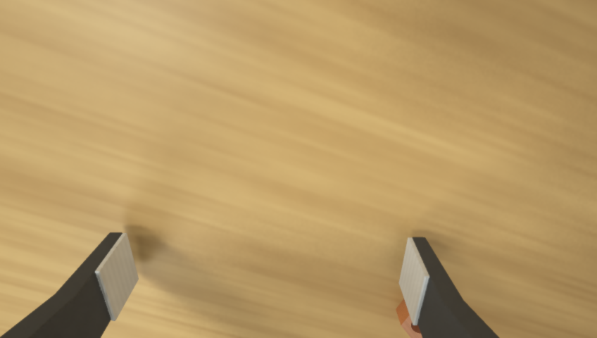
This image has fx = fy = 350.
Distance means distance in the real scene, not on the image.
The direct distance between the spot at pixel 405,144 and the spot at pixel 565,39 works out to 5.3 cm.
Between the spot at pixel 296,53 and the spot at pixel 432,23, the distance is 3.9 cm.
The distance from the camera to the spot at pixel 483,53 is 10.2 cm.
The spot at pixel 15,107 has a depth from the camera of 10.9 cm.
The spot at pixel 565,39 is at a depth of 10.0 cm.
